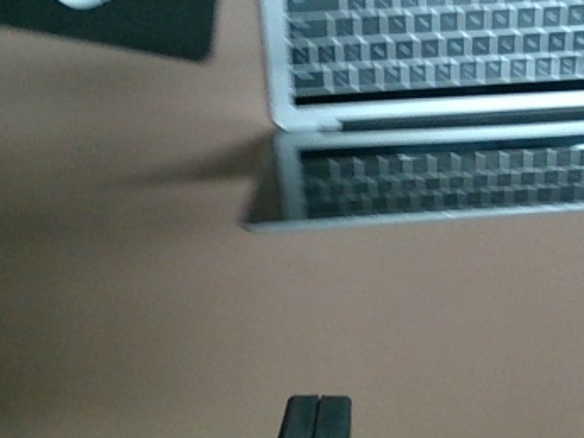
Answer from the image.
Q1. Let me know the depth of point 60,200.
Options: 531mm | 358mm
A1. 531mm

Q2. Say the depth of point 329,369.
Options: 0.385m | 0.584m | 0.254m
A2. 0.584m

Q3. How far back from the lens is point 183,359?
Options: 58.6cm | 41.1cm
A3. 58.6cm

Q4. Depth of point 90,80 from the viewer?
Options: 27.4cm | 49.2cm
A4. 49.2cm

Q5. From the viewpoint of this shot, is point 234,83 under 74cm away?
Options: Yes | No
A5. Yes

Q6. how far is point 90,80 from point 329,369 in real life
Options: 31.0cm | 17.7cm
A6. 31.0cm

